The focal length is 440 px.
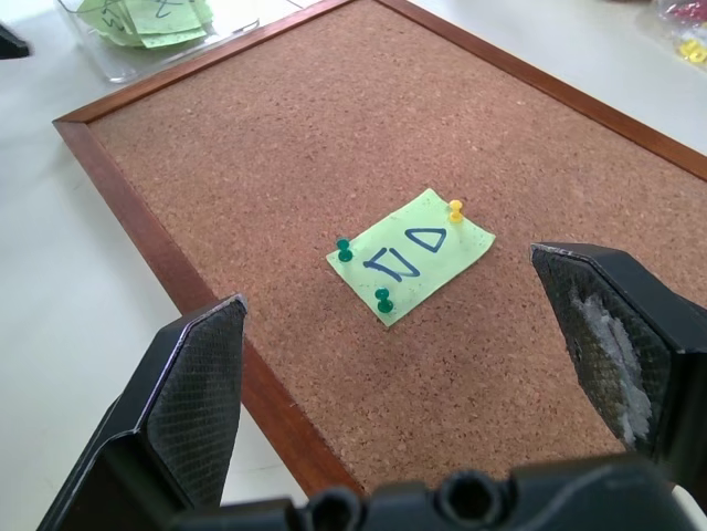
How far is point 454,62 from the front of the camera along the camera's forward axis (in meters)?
0.34

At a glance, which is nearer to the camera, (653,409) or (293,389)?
(653,409)

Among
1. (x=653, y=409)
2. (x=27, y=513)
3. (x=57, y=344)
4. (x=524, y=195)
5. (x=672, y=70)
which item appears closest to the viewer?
(x=653, y=409)

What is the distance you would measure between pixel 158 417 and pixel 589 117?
1.112ft

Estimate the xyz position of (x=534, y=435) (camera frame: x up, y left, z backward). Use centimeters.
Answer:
(-7.5, -8.2, -19.0)

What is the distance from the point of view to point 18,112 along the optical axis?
1.059ft

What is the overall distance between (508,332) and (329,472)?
0.11 m

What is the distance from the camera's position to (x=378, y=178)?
0.27m

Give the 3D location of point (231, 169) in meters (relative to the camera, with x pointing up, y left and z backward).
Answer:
(0.061, 0.075, -0.277)

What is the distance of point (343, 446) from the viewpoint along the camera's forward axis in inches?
7.36

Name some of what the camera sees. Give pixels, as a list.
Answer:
- clear box (145, 33)

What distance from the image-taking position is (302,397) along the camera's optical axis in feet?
0.65

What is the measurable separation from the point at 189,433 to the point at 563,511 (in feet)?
0.18

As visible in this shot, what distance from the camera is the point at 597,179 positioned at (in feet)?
0.90

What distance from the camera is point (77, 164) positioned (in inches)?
11.53

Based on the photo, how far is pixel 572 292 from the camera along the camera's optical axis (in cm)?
8.4

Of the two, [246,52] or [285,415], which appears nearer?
[285,415]
